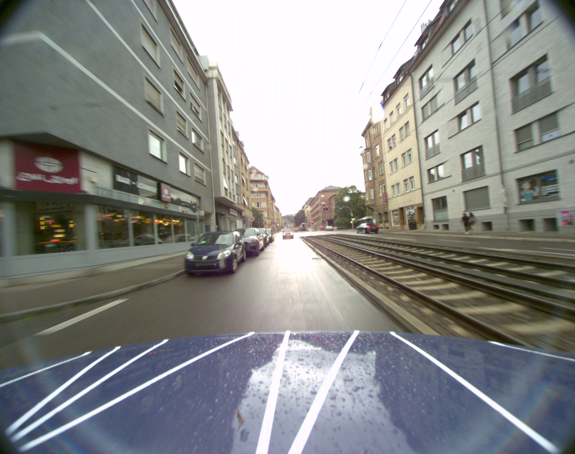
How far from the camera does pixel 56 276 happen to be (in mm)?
6266

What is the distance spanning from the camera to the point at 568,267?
5.57 m

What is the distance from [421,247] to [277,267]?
8575 mm

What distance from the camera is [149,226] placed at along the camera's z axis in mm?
10164

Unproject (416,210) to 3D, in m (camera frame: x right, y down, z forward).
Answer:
(16.22, -2.03, 25.52)

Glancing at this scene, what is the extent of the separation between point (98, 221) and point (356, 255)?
1142 cm

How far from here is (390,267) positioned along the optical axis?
25.3 ft

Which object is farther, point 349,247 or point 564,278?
point 349,247

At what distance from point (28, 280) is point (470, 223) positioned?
81.1ft

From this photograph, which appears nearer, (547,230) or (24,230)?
(24,230)

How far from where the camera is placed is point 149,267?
29.4 feet

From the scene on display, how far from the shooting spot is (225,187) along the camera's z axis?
19329 mm

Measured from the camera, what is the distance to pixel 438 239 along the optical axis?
604 inches

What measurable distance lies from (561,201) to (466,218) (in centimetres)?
495

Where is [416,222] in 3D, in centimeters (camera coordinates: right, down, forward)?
(1614, -54, 2535)

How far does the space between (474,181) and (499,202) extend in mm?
2778

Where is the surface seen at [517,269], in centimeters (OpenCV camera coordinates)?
(701, 129, 616)

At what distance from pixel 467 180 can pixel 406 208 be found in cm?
1001

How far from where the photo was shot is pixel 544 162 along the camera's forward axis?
1248 centimetres

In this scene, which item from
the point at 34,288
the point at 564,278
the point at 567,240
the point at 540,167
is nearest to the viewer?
the point at 564,278

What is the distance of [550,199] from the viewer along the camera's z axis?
12.5m

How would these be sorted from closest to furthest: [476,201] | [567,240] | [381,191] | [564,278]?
1. [564,278]
2. [567,240]
3. [476,201]
4. [381,191]

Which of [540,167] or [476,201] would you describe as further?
[476,201]
